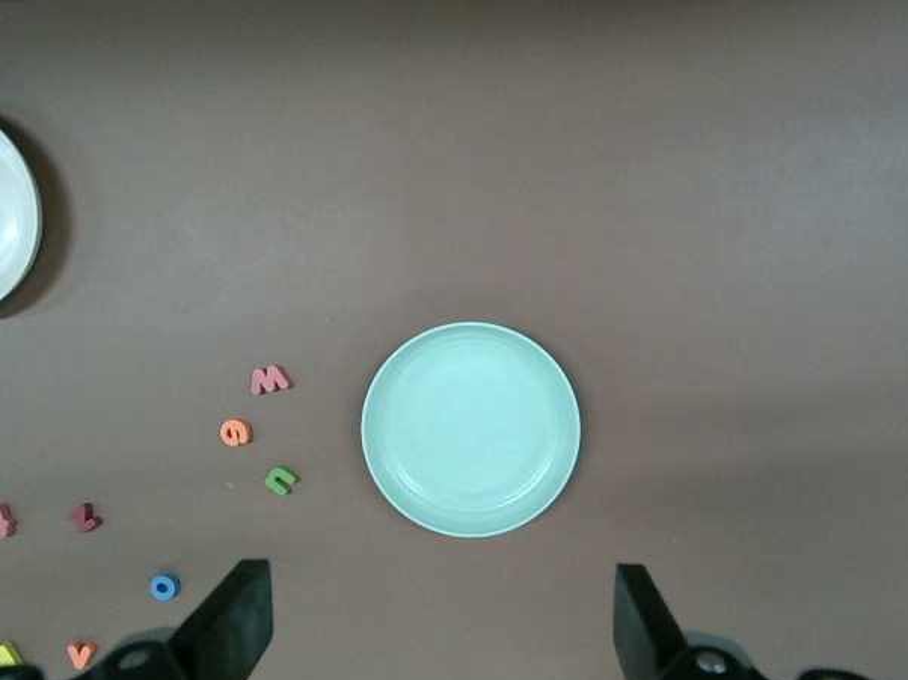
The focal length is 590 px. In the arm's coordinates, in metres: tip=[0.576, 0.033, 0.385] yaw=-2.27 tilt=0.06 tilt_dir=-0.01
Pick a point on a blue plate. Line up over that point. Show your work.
Blue plate: at (471, 413)
Where the gripper would land: (485, 398)
Offset right in the image ≈ -0.014 m
Offset up in the image ≈ -0.014 m
Image right, in the arm's axes = (cos(yaw), sin(yaw)) = (cos(-2.27), sin(-2.27)) = (-0.644, -0.765)
Image up, in the arm's axes = (-sin(yaw), cos(yaw)) = (0.765, -0.644)
Move = offset right * image right + offset up * image up = -0.014 * (-0.644, -0.765) + (-0.014) * (0.765, -0.644) = (-0.002, 0.020) m
New position = tip + move = (0.576, 0.033) + (-0.002, 0.020) = (0.574, 0.053) m
Length of the move = sqrt((-0.002)^2 + 0.020^2) = 0.02010 m
Lined up to begin with (within 0.02 m)? 0.02010 >= 0.02, so no
